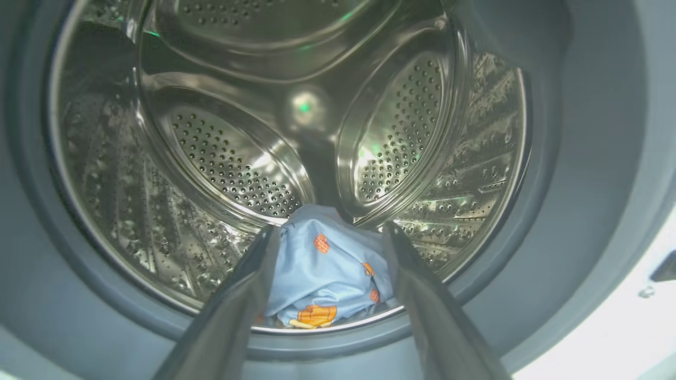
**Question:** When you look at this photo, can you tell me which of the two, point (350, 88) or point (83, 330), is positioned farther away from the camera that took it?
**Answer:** point (350, 88)

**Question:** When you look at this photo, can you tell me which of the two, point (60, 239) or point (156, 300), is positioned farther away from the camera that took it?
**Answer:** point (156, 300)

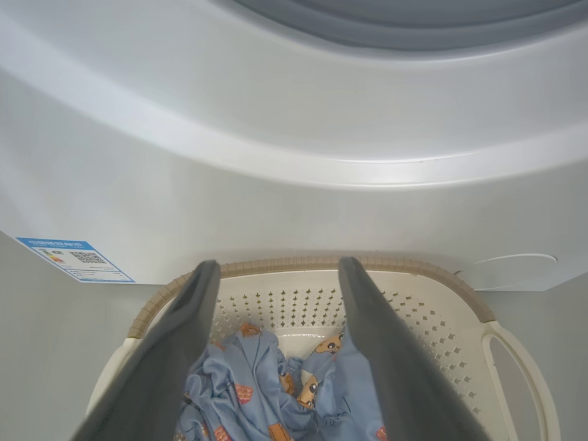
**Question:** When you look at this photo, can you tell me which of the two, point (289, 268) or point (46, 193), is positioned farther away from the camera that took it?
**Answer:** point (289, 268)

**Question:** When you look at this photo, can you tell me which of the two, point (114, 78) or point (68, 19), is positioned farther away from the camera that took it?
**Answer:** point (114, 78)

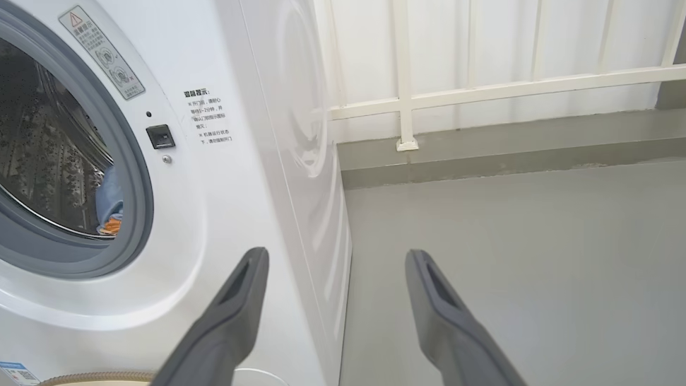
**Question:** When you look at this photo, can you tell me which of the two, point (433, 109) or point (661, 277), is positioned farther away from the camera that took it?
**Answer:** point (433, 109)

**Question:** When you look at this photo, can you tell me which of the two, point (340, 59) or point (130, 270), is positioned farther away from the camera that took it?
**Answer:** point (340, 59)

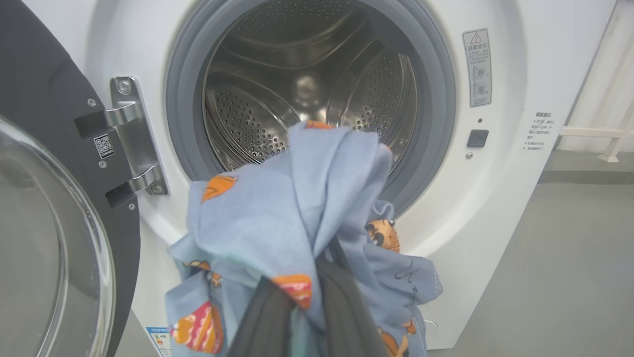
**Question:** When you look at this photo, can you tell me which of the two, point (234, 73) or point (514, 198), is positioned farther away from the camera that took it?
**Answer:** point (234, 73)

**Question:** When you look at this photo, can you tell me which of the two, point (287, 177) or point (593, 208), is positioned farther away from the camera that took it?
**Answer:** point (593, 208)

